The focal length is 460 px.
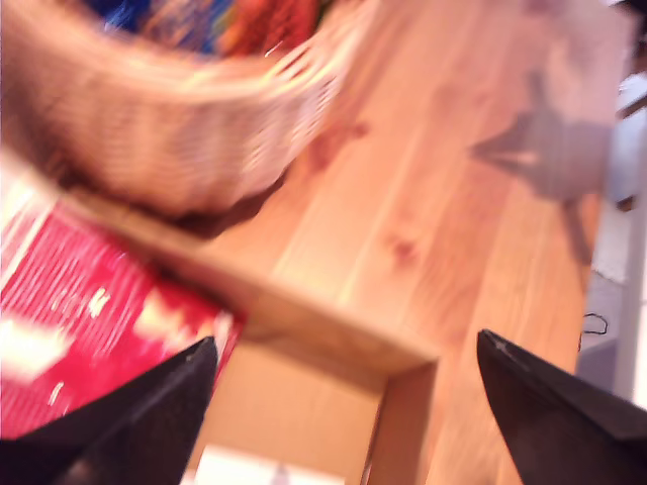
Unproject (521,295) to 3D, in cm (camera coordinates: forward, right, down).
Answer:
(34.1, 14.2, 3.5)

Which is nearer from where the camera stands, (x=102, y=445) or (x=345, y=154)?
(x=102, y=445)

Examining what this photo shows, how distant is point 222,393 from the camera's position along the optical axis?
0.839 ft

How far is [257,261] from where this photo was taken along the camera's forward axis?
0.293 meters

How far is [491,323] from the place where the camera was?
32.5cm

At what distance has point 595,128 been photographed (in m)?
0.438

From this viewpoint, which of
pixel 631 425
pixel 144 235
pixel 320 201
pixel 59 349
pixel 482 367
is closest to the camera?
pixel 631 425

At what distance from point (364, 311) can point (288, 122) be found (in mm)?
136

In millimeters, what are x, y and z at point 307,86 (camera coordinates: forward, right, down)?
(208, -10, -73)

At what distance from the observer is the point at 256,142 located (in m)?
0.221

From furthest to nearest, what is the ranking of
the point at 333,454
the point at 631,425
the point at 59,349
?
the point at 333,454, the point at 59,349, the point at 631,425

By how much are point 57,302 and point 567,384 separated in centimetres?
18.5

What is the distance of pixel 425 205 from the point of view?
1.140 ft

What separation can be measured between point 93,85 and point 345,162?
192 mm

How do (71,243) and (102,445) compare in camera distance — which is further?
(71,243)

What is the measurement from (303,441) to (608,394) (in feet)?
0.650

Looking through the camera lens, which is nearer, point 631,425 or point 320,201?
point 631,425

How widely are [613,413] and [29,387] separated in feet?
0.634

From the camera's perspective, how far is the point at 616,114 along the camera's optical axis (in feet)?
1.500

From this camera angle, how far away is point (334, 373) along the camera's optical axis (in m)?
0.279

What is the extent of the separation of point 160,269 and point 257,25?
146 millimetres

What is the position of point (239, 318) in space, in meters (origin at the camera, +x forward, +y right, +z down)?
(0.268, -0.054, 0.042)

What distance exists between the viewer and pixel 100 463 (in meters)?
0.080
